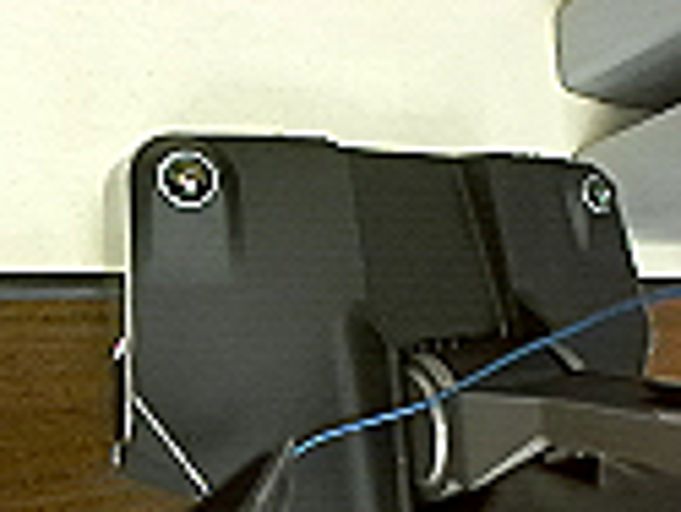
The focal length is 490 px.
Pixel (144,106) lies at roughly 28.6 inches from the camera.
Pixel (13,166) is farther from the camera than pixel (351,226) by 6.4 inches.
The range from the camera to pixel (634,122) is 39.5 inches.
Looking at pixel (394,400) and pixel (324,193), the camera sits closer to pixel (394,400).
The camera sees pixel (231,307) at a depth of 18.4 inches.
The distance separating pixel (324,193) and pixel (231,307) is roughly 6.1 inches.
